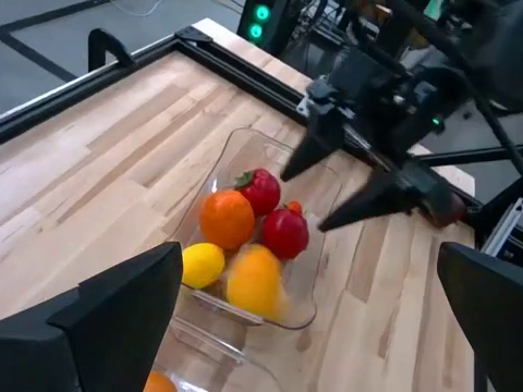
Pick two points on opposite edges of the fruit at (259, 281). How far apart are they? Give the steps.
True size ≈ 7.0 cm
Endpoints: (247, 310), (271, 253)
Size in the image = √((271 - 247)² + (310 - 253)²) = 62 px
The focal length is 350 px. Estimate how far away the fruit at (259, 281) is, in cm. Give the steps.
Depth = focal length · true size / size in the image = 350 · 7.0 / 62 = 39.5 cm
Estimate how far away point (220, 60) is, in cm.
75.4
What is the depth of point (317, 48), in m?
2.70
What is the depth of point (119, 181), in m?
0.49
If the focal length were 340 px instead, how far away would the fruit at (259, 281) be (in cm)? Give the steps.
Depth = focal length · true size / size in the image = 340 · 7.0 / 62 = 38.4 cm
